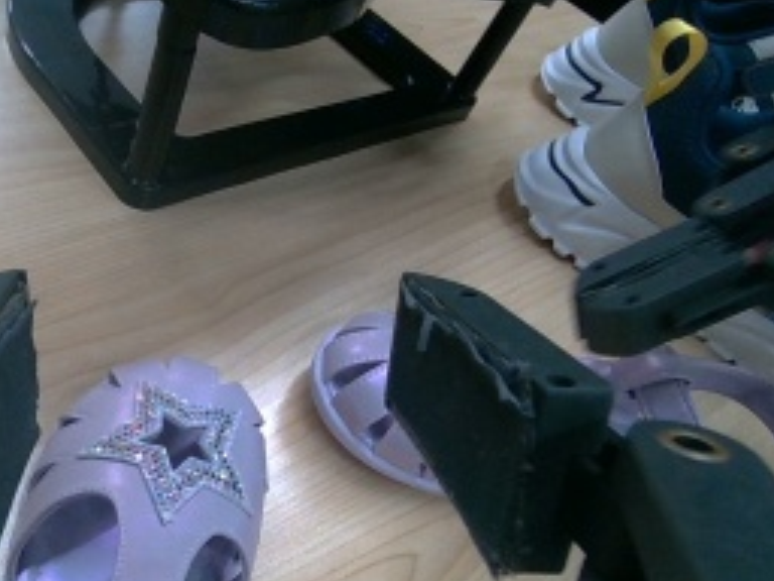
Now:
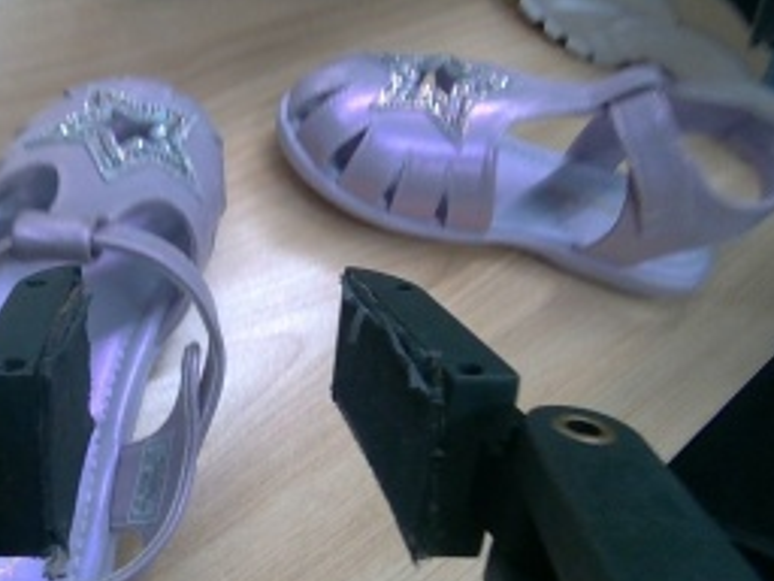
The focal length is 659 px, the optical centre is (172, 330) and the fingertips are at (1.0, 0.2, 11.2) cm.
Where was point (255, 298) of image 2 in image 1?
[292, 572]
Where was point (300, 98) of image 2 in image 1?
[336, 362]
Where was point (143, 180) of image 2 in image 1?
[198, 514]
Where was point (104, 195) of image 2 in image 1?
[164, 545]
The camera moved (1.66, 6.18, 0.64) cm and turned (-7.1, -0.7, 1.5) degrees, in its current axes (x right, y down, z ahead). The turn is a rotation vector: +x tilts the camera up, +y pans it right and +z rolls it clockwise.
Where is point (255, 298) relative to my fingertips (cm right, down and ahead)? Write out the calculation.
Same point in image 1: (292, 572)
Lens distortion: small
Corrected for the turn = (292, 572) rotated by (7.1, 0.7, -1.5) degrees = (301, 480)
Disparity in y = 480 − 298 = 182 px
Pixels from centre = 480 − 330 = 150 px
Depth = (focal length × move down − pixels from centre × move ahead) ÷ disparity = (659 × 6.18 − 150 × 0.64) ÷ 182 = (4072.62 − 96) ÷ 182 = 3976.62 ÷ 182 = 21.8 cm
Right of the camera = (x − centre x) × depth ÷ focal length = (255 − 172) × 21.8 ÷ 659 = 2.7 cm
Down from the camera = (y − centre y) × depth ÷ focal length = (298 − 330) × 21.8 ÷ 659 = -1.1 cm
From the fingertips = (right, down, depth) − fingertips = (2.7, -1.1, 21.8) − (1.0, 0.2, 11.2) = (1.7, -1.3, 10.6) cm
Between the fingers? no
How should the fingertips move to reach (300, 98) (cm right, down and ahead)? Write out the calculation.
Same point in image 1: (336, 362)
Lens distortion: small
Corrected for the turn = (336, 362) rotated by (7.1, 0.7, -1.5) degrees = (345, 276)
Disparity in y = 276 − 98 = 178 px
Pixels from centre = 276 − 330 = -54 px
Depth = (focal length × move down − pixels from centre × move ahead) ÷ disparity = (659 × 6.18 − (-54) × 0.64) ÷ 178 = (4072.62 − (-34.56)) ÷ 178 = 4107.18 ÷ 178 = 23.1 cm
Right of the camera = (x − centre x) × depth ÷ focal length = (300 − 172) × 23.1 ÷ 659 = 4.5 cm
Down from the camera = (y − centre y) × depth ÷ focal length = (98 − 330) × 23.1 ÷ 659 = -8.1 cm
From the fingertips = (right, down, depth) − fingertips = (4.5, -8.1, 23.1) − (1.0, 0.2, 11.2) = (3.5, -8.3, 11.9) cm
Between the fingers? no
